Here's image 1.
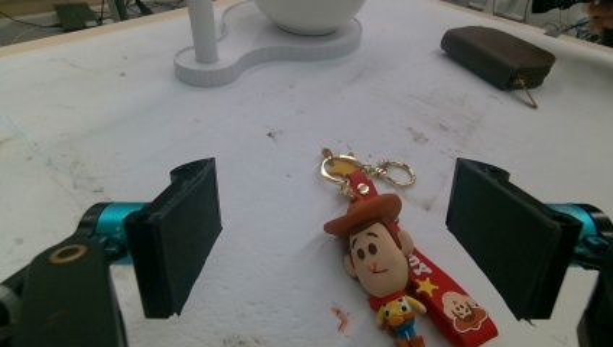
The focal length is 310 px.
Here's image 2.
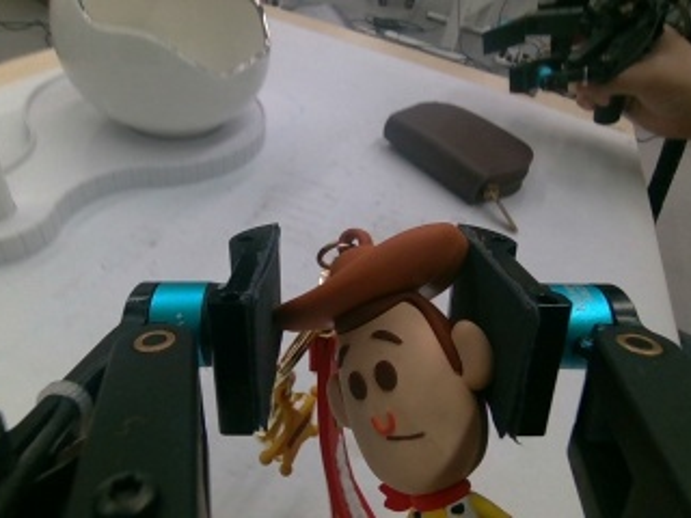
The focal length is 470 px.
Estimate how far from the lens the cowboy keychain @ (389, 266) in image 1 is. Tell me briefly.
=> 13.8 cm from the camera.
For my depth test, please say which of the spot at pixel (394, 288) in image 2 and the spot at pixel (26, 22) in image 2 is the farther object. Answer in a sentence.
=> The farther one is the spot at pixel (26, 22) in image 2.
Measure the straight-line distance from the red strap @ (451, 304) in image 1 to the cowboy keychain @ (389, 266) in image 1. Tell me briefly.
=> Estimated: 3.2 cm.
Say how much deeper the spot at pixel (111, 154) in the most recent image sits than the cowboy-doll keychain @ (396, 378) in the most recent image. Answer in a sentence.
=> Depth difference is 20.8 cm.
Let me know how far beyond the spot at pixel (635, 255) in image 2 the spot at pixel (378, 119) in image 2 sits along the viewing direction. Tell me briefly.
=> 8.4 cm farther.
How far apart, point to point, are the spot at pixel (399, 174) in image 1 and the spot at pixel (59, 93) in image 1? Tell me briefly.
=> Around 26.7 cm.
